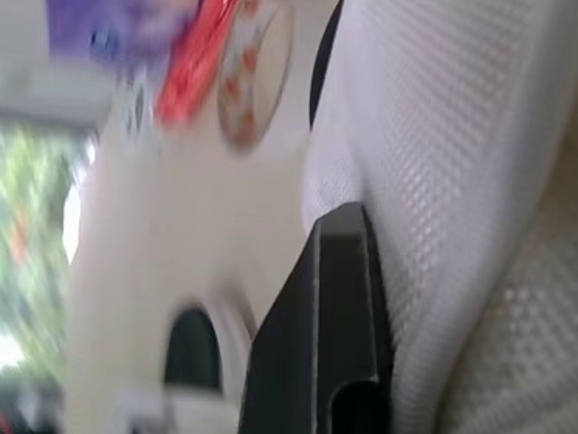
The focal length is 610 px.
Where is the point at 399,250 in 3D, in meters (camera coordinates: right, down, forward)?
(0.012, 0.004, 0.068)

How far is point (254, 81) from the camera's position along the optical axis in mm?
285

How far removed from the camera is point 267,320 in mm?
69

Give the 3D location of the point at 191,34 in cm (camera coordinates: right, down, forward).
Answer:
(-5.0, -9.4, 31.1)

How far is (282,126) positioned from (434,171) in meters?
0.193

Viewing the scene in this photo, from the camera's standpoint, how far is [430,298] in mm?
61

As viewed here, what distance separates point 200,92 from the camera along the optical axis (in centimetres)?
33.4

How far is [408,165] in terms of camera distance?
0.073 metres

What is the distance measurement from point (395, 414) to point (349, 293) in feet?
0.042

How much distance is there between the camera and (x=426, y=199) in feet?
0.220

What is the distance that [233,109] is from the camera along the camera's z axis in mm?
311

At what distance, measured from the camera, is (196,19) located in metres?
0.306

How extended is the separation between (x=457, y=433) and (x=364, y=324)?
13 mm

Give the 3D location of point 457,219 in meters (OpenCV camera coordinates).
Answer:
(0.018, 0.000, 0.062)

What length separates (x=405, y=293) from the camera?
0.064 meters

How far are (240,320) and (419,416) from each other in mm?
214
